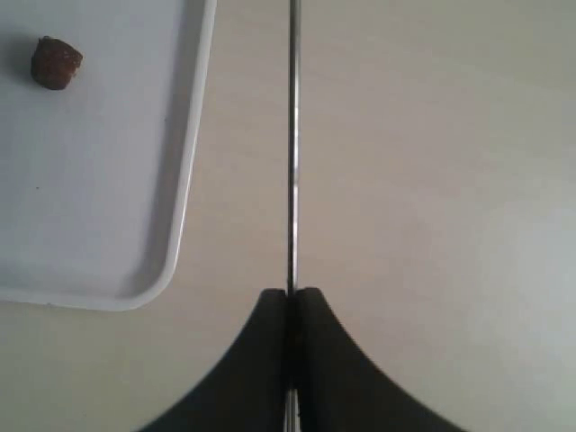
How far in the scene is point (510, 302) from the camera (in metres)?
0.29

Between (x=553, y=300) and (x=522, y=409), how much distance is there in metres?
0.07

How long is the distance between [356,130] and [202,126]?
0.311 feet

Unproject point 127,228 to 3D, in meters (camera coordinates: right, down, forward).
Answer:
(-0.090, 0.017, 0.252)

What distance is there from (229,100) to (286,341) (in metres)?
0.19

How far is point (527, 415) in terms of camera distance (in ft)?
0.97

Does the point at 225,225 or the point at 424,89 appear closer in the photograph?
the point at 225,225

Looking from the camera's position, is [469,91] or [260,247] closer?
[260,247]

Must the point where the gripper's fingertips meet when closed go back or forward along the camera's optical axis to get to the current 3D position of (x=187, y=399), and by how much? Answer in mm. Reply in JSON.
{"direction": "back", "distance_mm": 50}

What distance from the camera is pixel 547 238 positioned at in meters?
0.30

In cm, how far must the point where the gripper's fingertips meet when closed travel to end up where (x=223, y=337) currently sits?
15.3

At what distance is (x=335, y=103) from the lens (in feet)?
0.90

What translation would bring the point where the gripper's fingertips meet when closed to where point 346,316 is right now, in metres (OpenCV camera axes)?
(0.035, 0.039, 0.154)

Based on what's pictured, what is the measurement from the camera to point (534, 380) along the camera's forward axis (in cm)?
29.5

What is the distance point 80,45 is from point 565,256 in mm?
330

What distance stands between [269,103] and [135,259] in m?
0.12

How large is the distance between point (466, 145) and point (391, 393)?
0.25m

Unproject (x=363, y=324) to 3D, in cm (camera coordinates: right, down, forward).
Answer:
(4.7, 7.8, 27.6)

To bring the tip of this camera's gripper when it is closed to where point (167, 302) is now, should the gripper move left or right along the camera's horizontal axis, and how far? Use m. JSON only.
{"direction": "left", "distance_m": 0.070}

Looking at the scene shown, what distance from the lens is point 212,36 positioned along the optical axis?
0.864 ft

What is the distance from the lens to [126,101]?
25.4 cm

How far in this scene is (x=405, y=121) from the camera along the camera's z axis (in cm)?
28.2

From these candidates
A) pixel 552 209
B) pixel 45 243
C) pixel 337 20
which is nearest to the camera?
pixel 45 243

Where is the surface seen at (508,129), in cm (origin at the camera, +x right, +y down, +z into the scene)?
(14.5, -4.5, 29.3)

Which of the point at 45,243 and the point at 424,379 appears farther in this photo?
the point at 424,379

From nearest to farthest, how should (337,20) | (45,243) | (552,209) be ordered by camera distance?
(45,243)
(337,20)
(552,209)

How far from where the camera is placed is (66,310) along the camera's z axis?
246 millimetres
